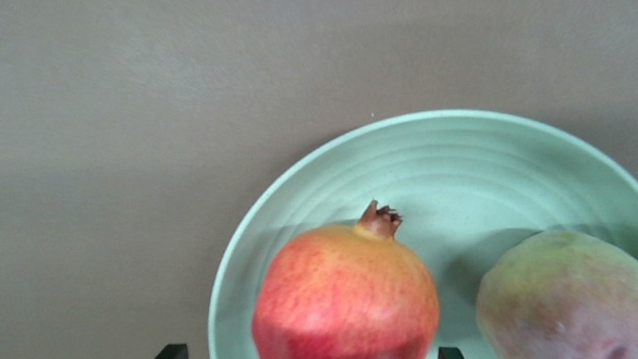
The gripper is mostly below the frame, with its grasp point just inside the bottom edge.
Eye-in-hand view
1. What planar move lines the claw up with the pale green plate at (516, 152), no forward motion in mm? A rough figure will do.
89 mm right, 79 mm up
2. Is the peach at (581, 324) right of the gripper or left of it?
right
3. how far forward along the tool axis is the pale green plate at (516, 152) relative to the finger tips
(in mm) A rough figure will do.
34 mm
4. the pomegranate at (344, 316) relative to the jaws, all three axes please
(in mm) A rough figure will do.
11 mm right, 21 mm up, 11 mm back
